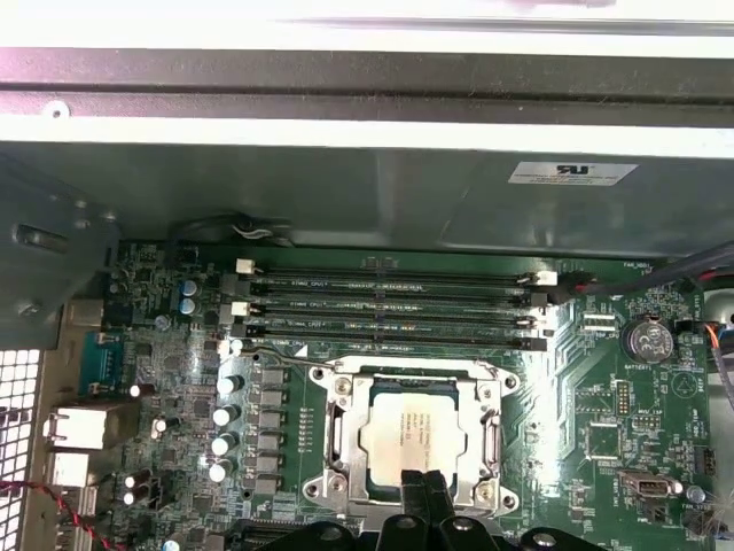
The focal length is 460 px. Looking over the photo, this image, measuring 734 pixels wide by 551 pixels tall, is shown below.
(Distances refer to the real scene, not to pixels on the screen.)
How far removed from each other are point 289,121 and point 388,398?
0.517ft

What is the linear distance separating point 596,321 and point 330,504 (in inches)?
6.21

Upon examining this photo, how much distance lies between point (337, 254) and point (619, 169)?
0.460ft

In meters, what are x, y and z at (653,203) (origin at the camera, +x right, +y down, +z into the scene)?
(0.093, -0.025, 0.146)

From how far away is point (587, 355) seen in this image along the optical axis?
222 mm

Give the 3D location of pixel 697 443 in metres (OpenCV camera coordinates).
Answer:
(0.159, 0.078, 0.215)

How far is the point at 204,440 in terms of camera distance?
0.224 metres

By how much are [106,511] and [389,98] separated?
23.5 centimetres

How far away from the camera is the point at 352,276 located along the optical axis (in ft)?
0.752

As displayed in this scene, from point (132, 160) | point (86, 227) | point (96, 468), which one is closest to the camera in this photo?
point (132, 160)

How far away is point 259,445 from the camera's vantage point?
8.50 inches

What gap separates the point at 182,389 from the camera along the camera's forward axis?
22.7 cm

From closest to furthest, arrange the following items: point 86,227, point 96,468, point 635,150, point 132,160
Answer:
point 635,150, point 132,160, point 86,227, point 96,468

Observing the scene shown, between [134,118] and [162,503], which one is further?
[162,503]

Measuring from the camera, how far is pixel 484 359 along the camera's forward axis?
22.2 cm

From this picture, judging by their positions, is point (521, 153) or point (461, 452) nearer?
point (521, 153)

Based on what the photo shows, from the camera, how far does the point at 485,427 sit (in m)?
0.214

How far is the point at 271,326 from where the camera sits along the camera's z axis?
227mm

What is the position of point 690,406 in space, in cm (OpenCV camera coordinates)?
(15.7, 6.1, 21.8)

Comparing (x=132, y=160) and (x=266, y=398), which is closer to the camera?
(x=132, y=160)

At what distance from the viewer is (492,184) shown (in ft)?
0.444

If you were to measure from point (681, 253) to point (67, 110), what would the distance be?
9.62 inches

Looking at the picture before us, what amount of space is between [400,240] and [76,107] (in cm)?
14.3
